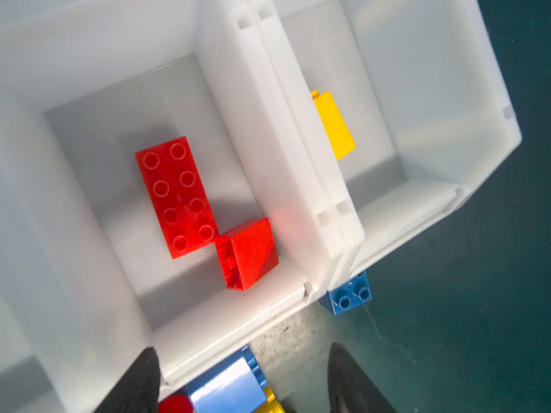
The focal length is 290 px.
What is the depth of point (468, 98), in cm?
16.4
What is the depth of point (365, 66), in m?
0.220
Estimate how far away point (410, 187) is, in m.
0.221
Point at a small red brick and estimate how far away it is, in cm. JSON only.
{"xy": [247, 254], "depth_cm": 17.5}
